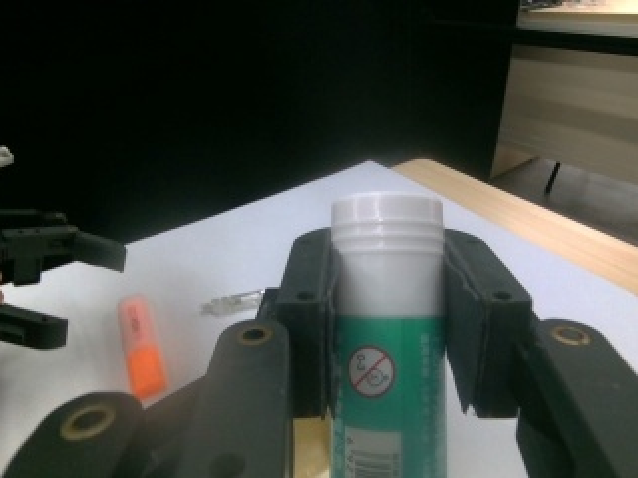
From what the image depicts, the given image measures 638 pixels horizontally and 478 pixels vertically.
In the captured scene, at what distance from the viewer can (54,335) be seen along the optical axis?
0.875ft

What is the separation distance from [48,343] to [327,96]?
77.5 cm

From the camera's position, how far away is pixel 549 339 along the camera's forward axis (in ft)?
0.22

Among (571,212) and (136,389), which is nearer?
(136,389)

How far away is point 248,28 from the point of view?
77.7 centimetres

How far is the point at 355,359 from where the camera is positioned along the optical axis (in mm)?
87

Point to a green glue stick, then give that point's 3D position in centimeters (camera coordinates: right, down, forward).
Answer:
(385,329), at (1.3, 1.8, 8.6)

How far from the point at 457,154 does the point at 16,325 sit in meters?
1.19

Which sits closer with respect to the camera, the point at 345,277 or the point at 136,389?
the point at 345,277

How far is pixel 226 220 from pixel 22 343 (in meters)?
0.31

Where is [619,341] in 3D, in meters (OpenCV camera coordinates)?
(0.228, 0.078, 0.313)

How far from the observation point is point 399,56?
3.241ft

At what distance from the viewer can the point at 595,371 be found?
5.8cm

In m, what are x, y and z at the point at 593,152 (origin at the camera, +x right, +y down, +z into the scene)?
(0.951, -0.301, 1.437)

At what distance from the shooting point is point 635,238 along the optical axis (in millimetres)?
1472

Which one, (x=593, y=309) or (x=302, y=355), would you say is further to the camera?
(x=593, y=309)

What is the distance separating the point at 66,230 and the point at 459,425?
1.057 feet

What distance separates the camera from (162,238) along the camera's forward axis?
53.9cm
